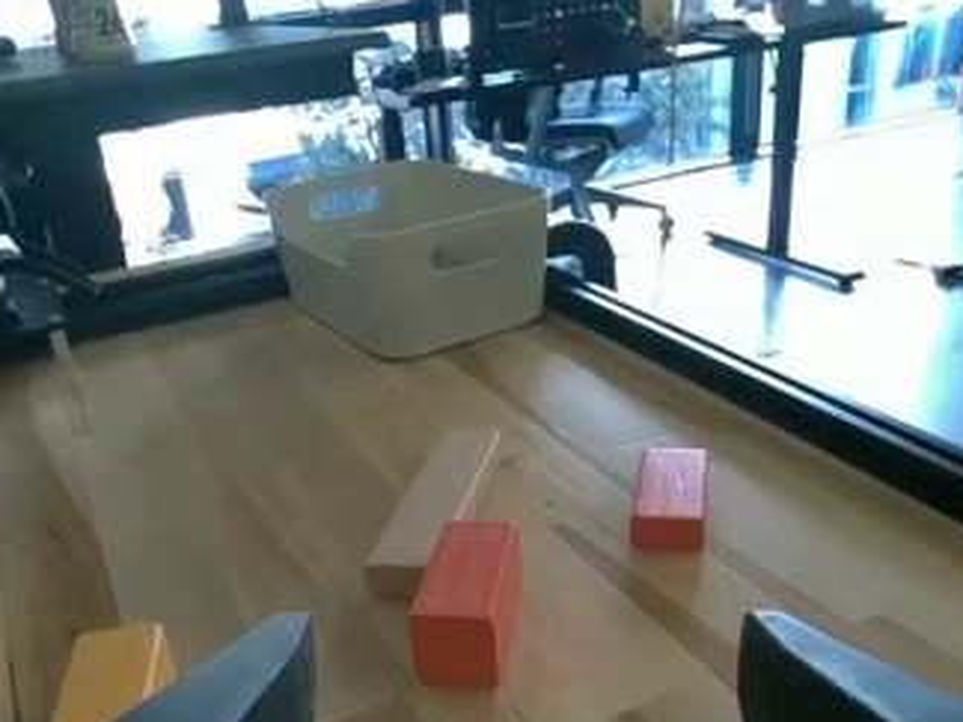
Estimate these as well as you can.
Suppose the red wooden block @ column 465, row 601 is moved to where the smaller red cube @ column 670, row 497 now sits. Which way does it go in the image, left or right?
right
From the camera's view, is the claim 'the red wooden block @ column 465, row 601 is not left of the smaller red cube @ column 670, row 497' mistaken?
yes
